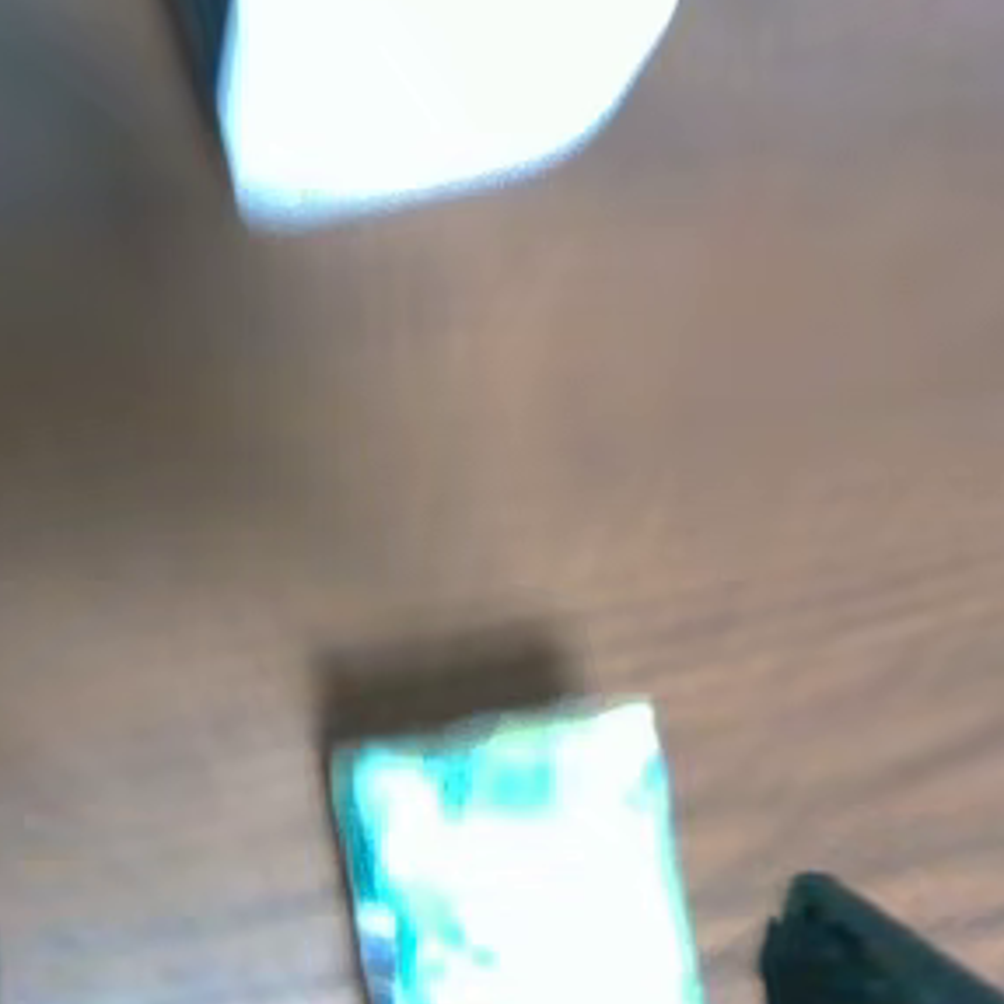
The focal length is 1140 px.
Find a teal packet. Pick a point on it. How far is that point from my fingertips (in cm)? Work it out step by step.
Where the fingertips would meet: at (356, 944), depth ≈ 9.5 cm
Teal packet: at (505, 813), depth ≈ 18.7 cm
Ahead = object depth − fingertip depth = 18.7 − 9.5 = 9.2 cm
Right of the fingertips ≈ 2.3 cm
Down from the fingertips ≈ 1.1 cm
Total distance = √(ahead² + right² + down²) = √(9.2² + 2.3² + 1.1²) = 9.5 cm
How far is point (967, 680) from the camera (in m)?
0.26
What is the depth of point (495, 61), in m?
0.19
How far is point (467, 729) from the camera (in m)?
0.22
